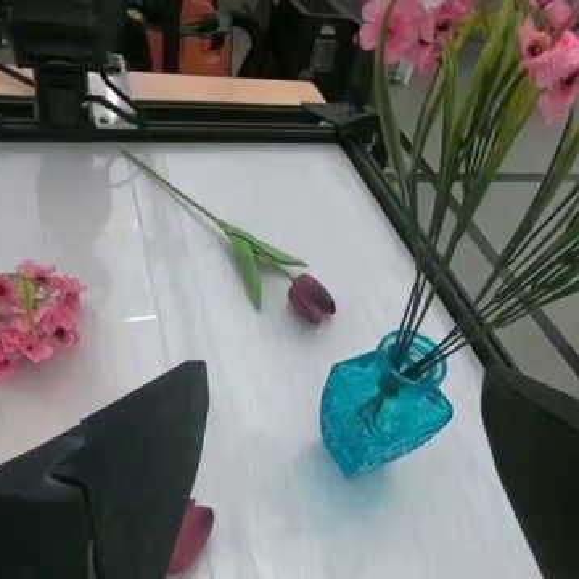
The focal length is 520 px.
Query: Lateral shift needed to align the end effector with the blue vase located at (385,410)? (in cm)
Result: Approximately 4.6 centimeters to the right.
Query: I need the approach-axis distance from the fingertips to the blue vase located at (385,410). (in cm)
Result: 19.9 centimeters in the pointing direction.
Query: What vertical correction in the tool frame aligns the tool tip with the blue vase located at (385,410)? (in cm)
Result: That's 14.0 centimeters down, gripper frame.
